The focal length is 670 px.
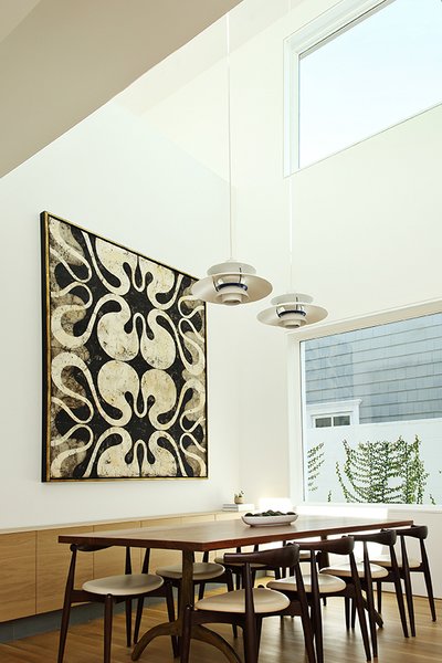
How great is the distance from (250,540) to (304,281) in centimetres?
378

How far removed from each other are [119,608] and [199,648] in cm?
117

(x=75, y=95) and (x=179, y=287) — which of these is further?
(x=179, y=287)

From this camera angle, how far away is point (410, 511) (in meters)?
5.61

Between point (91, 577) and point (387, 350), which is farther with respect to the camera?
point (387, 350)

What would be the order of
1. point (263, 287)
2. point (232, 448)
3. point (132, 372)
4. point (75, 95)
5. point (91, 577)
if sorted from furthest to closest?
point (232, 448)
point (132, 372)
point (91, 577)
point (263, 287)
point (75, 95)

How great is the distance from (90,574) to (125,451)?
111cm

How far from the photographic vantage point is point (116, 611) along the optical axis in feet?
15.7

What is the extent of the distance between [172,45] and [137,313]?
336 centimetres

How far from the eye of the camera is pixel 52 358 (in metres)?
4.93

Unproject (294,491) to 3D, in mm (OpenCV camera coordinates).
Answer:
(706, 1535, 6477)

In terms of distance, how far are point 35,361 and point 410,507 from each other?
3309 millimetres

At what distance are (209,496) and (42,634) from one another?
2.44 m

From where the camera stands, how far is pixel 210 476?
21.3 feet

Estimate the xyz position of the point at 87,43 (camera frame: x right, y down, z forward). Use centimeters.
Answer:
(-49, -106, 248)

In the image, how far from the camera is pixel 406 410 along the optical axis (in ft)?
19.4

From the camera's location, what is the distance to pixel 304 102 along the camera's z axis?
23.5ft

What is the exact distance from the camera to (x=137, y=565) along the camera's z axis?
4945mm

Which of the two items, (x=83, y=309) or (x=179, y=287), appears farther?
(x=179, y=287)

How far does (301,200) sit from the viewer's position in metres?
6.81

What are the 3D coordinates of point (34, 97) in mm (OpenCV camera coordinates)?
(-772, -969, 2795)

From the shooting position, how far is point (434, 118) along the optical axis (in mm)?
5887

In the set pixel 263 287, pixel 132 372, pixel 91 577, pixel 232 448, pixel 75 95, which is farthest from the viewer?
pixel 232 448
